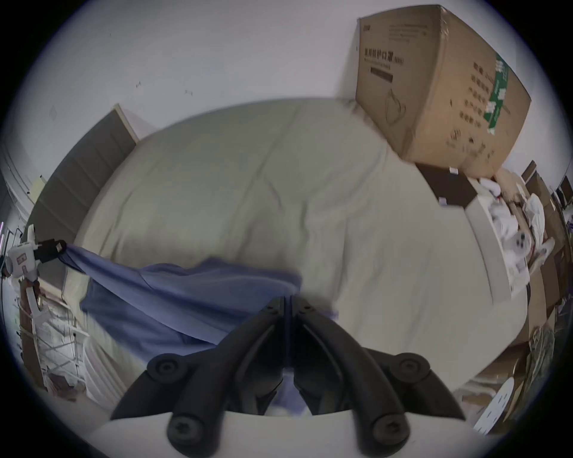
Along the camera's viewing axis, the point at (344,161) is 39.9cm out.
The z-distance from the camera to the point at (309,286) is 25.3cm.
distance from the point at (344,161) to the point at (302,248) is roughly 26.7cm
